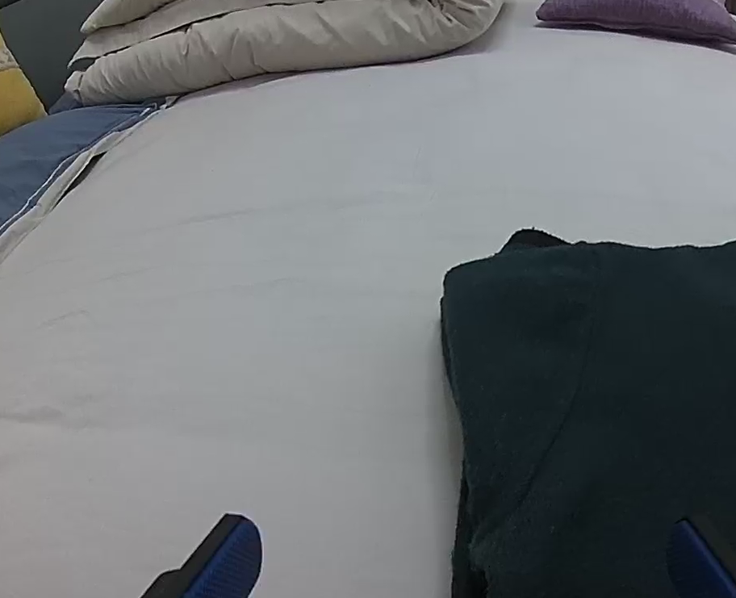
I want to know how far the surface at 151,427 is from the camera. Answer in inches.
9.1 inches.
What's the length of the vector from the surface at 499,344 to the surface at 151,427? Answer in inches.
7.1 inches.
Would you say the surface at 576,71 is behind the surface at 454,290, depth-wise, from the camera's view?
Yes.
What is the depth value of the surface at 653,268? Answer in inches.
7.8 inches.
Estimate depth: the surface at 265,248. Answer in inches.
13.0 inches.
